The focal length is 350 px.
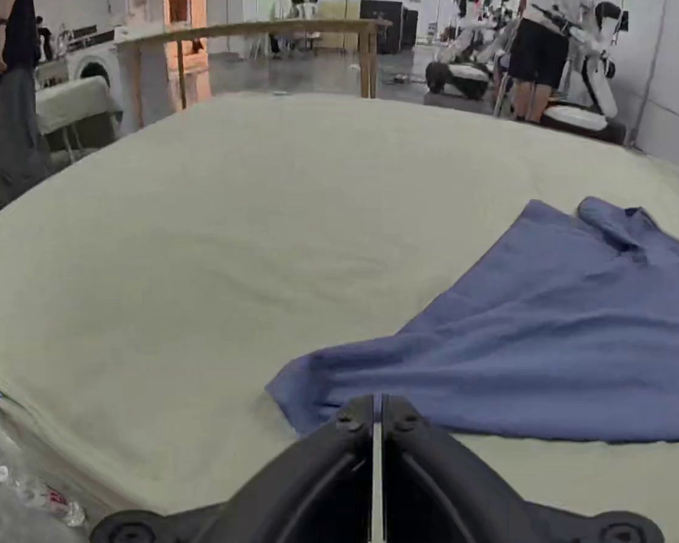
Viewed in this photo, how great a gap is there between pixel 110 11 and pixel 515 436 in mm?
8375

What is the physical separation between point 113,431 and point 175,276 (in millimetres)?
180

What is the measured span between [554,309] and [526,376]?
94mm

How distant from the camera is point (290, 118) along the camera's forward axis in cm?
83.8

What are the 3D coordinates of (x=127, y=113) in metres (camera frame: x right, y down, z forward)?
(-1.530, -1.074, 2.004)

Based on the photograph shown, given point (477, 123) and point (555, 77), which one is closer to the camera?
point (477, 123)

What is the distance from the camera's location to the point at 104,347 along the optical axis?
26.7 centimetres

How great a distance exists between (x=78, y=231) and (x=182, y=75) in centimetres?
259.5

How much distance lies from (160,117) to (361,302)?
2.750 metres

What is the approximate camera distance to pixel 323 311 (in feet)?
1.014

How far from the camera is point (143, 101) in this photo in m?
2.032

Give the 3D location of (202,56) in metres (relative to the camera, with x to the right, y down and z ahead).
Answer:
(-2.980, -4.388, 5.945)

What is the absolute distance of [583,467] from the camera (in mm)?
180

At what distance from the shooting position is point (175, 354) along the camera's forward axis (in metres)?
0.268

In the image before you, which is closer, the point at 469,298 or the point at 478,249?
the point at 469,298

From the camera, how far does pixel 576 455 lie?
0.188 meters

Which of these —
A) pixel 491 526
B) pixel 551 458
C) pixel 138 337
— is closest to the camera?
pixel 491 526

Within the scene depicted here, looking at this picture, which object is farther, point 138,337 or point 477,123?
point 477,123

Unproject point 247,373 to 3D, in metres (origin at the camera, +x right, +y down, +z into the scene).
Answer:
(-0.072, 0.079, 0.256)

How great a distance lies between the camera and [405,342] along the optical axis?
0.854 feet

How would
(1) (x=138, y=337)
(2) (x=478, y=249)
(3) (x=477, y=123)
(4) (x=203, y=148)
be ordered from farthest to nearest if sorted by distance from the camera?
(3) (x=477, y=123) → (4) (x=203, y=148) → (2) (x=478, y=249) → (1) (x=138, y=337)

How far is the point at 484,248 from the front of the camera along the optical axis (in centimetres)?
38.8

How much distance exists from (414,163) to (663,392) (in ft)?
1.743
